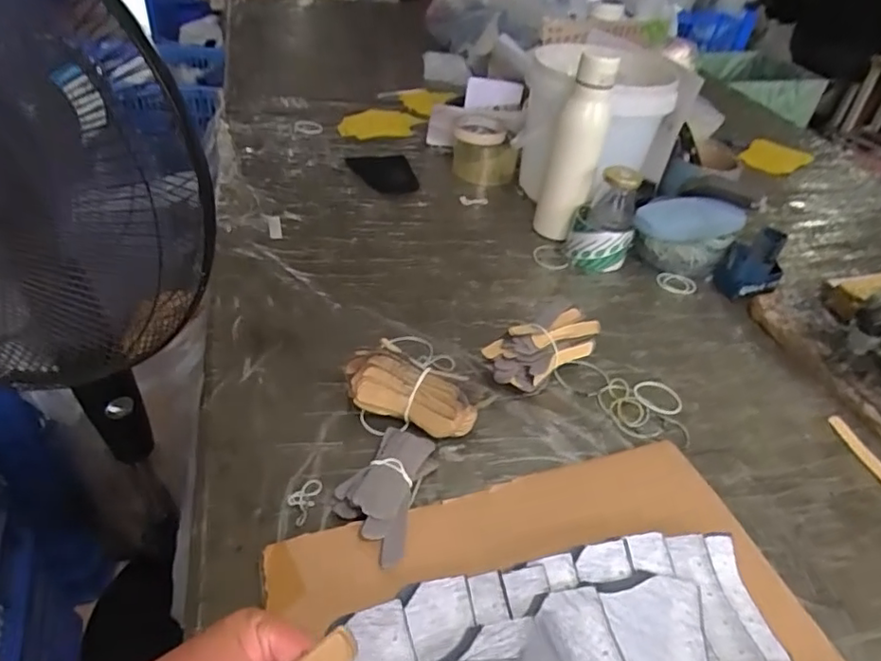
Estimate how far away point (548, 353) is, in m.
0.582
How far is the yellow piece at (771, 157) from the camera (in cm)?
116.7
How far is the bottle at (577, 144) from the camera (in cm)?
78.2
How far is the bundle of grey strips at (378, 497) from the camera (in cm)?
47.0
